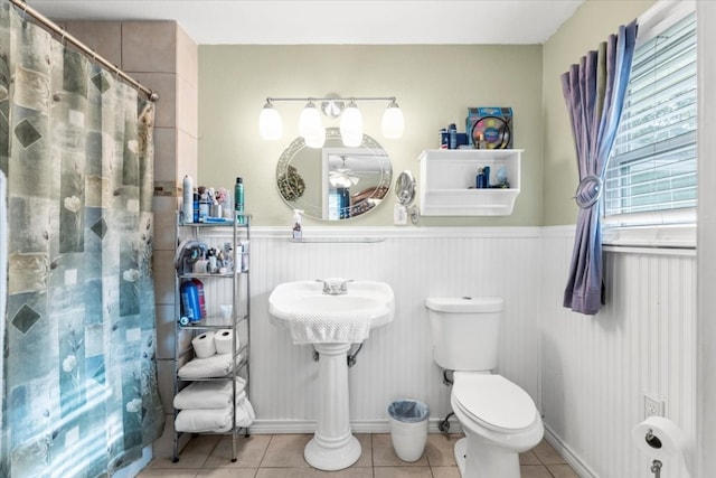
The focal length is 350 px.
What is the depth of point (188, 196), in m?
1.762
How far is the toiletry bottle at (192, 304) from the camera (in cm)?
180.4
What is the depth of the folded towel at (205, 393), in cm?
176.5
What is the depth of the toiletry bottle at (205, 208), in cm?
181.3
